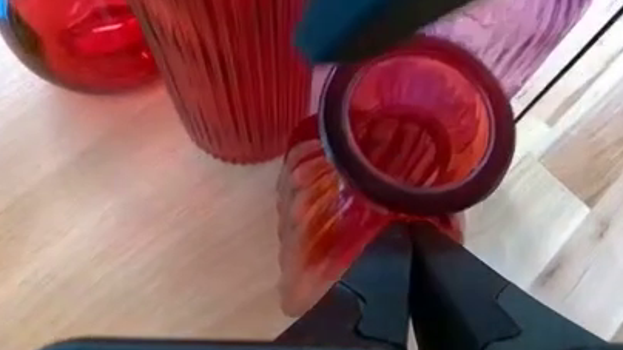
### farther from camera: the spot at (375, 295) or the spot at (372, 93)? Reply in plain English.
For the spot at (375, 295) versus the spot at (372, 93), the deeper object is the spot at (372, 93).

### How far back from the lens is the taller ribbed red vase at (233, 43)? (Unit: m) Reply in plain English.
The taller ribbed red vase at (233, 43) appears at a camera distance of 0.117 metres.

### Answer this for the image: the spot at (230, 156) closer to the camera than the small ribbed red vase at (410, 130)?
no

